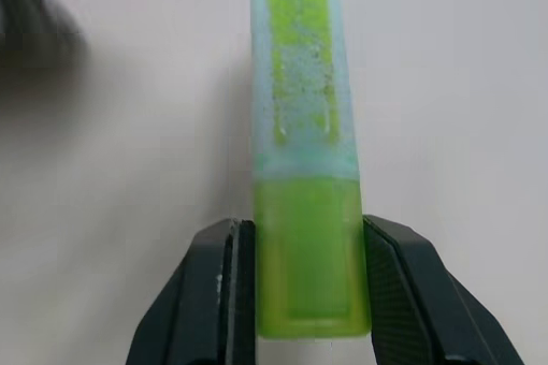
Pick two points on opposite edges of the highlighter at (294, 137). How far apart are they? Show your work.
Actual span: about 2.3 cm
Endpoints: (254, 139), (355, 134)
Span in the image = sqrt((355 - 254)^2 + (139 - 134)^2) = 101 px
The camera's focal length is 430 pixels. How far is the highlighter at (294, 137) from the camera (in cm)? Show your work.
Distance = focal length * actual span / span in the image = 430 * 2.3 / 101 = 9.8 cm
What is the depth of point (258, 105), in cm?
10.1
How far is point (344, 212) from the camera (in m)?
0.09
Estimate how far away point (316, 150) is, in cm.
9.3
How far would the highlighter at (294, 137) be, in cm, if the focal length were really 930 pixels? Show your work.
Distance = focal length * actual span / span in the image = 930 * 2.3 / 101 = 21.2 cm
